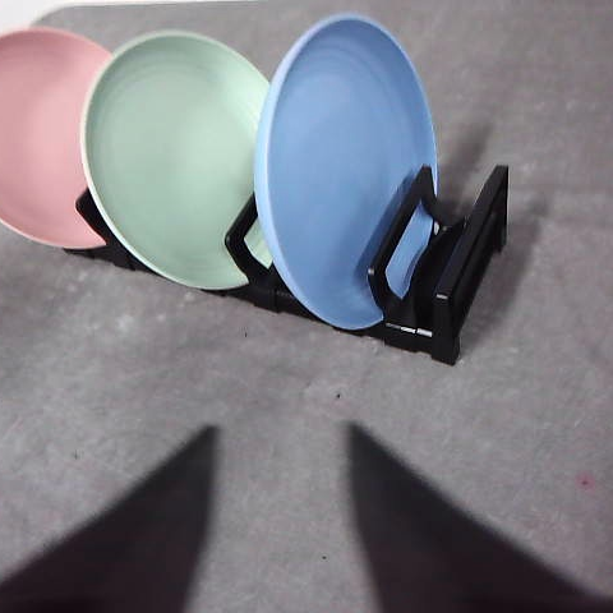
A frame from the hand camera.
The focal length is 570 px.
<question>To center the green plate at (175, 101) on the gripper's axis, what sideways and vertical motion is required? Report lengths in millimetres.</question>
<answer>left by 83 millimetres, then up by 57 millimetres</answer>
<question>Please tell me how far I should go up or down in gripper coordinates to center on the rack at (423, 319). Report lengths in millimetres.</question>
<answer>down by 81 millimetres</answer>
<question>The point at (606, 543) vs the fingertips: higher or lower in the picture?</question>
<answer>lower</answer>
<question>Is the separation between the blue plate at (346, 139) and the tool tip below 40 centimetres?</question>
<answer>yes</answer>
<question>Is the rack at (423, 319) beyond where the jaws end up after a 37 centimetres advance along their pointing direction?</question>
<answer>no</answer>
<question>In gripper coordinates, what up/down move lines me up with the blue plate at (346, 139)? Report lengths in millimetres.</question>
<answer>up by 35 millimetres</answer>
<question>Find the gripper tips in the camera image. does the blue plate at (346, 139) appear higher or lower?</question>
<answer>higher</answer>
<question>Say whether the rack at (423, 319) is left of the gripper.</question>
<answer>no</answer>
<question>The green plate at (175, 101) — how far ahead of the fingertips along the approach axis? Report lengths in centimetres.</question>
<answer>39 centimetres</answer>
